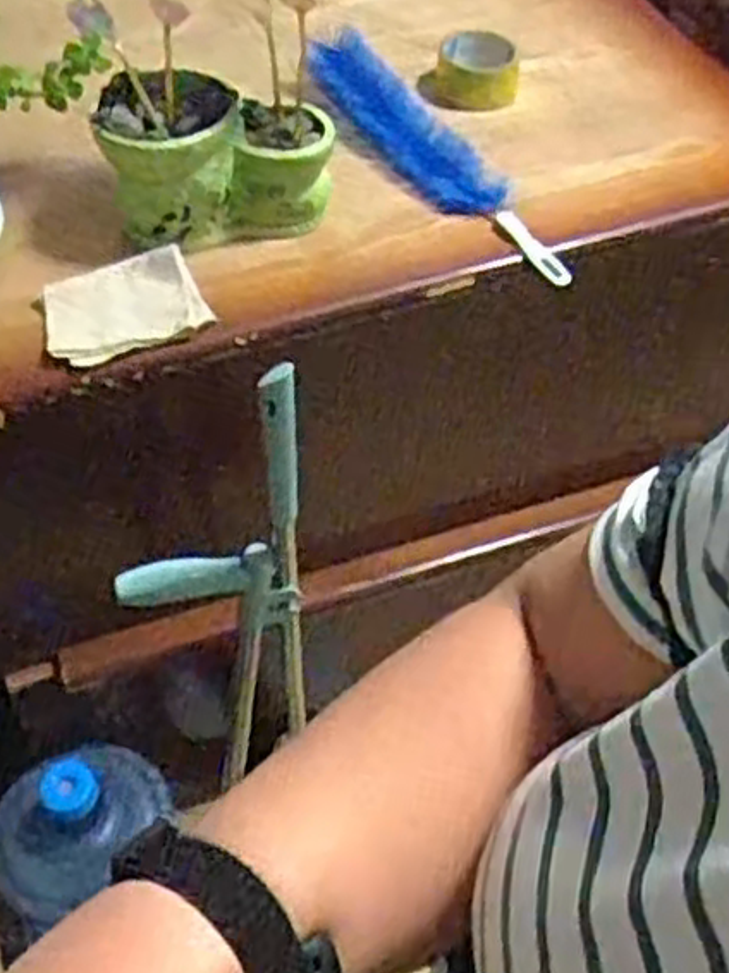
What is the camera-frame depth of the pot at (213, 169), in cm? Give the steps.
Opposite edges: (92, 134), (336, 134)
Actual size parallel to the image plane ≈ 21.6 cm
Size in pixels = 336 - 92 = 244 px
Focal length ≈ 1140 px
Distance = focal length × actual size / size in pixels = 1140 × 21.6 / 244 = 100.9 cm
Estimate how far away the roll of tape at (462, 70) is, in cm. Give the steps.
Opposite edges: (418, 78), (519, 78)
Actual size parallel to the image plane ≈ 10.5 cm
Size in pixels = 519 - 418 = 101 px
Distance = focal length × actual size / size in pixels = 1140 × 10.5 / 101 = 118.5 cm
